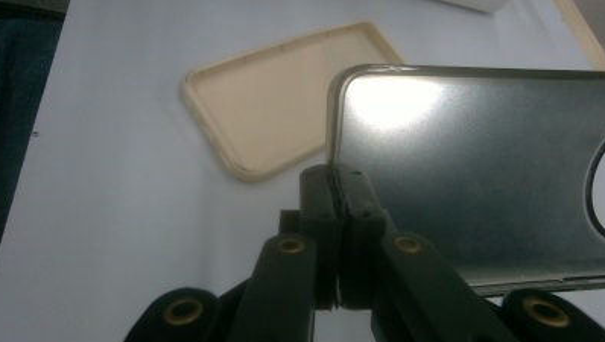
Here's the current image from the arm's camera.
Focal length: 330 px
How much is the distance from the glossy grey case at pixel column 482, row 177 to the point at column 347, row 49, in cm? 18.9 cm.
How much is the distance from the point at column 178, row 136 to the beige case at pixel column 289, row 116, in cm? 7.1 cm.
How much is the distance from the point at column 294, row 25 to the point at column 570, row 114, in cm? 20.7 cm.
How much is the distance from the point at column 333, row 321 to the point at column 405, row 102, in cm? 12.8 cm.
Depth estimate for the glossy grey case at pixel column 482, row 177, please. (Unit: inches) 4.0 in.
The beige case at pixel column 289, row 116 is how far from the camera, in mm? 219 mm.
